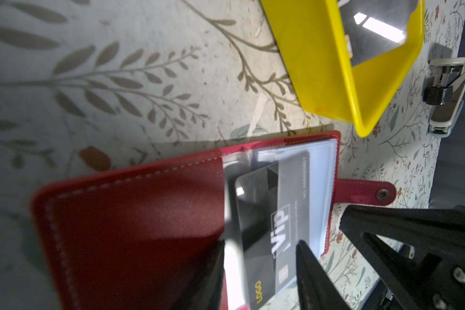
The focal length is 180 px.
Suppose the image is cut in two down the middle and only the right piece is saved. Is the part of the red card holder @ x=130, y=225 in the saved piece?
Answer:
no
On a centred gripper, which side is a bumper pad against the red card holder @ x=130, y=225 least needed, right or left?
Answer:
right
